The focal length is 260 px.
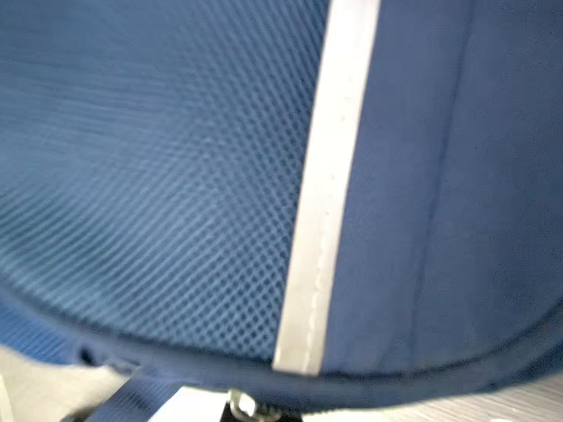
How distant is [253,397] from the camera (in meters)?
0.070

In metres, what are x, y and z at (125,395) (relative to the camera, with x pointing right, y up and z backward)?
(-0.099, -0.110, -0.156)

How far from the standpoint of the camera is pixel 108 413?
15.6 cm

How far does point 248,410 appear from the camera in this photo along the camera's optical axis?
0.063 m

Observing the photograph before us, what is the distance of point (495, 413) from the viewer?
133 mm

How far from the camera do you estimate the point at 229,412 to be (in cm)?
6.5

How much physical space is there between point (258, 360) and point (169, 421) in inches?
4.98

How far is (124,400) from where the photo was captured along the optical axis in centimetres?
15.6

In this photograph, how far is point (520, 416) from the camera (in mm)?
131

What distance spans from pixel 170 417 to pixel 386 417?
125 mm

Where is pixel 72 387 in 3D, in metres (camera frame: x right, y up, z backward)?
(-0.142, -0.112, -0.164)

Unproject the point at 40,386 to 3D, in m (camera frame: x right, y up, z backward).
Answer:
(-0.168, -0.115, -0.168)

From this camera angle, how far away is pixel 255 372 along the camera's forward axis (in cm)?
7.3

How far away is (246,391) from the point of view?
70 millimetres
